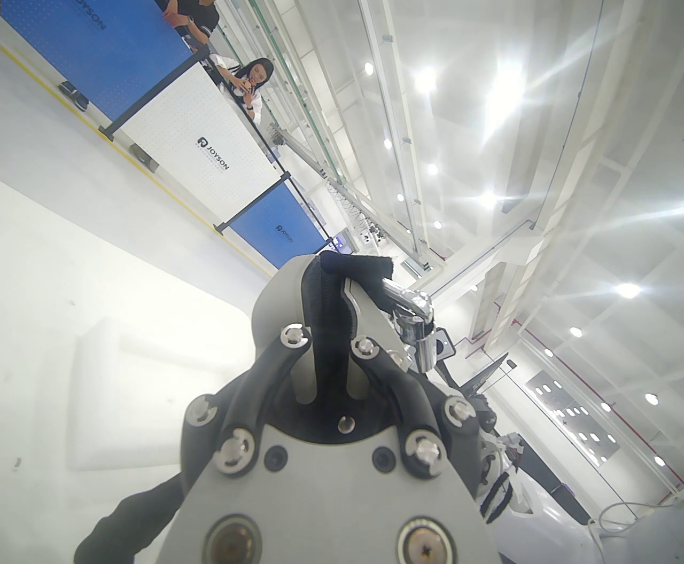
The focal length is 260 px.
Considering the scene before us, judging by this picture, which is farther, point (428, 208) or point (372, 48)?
point (428, 208)

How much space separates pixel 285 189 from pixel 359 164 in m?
4.06

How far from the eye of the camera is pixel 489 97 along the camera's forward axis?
3.12 m

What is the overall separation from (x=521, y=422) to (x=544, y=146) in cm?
598.8

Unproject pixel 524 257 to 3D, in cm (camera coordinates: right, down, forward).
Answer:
(296.0, -38.2, 383.3)

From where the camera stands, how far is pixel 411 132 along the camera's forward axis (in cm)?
437.4

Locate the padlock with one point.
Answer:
[411, 314]

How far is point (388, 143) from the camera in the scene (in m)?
5.14

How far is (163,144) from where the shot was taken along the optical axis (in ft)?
7.97

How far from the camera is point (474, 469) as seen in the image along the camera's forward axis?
0.06 meters

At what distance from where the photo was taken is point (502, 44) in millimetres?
2594

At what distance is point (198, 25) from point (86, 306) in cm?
285.5

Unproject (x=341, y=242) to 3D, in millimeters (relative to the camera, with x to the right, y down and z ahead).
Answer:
(238, -1005, 6561)

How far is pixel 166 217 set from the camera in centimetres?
228.4

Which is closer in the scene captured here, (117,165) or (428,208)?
(117,165)

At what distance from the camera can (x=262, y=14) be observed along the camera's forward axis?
14.262 ft

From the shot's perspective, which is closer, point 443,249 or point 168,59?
point 168,59

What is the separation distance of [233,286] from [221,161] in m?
1.34
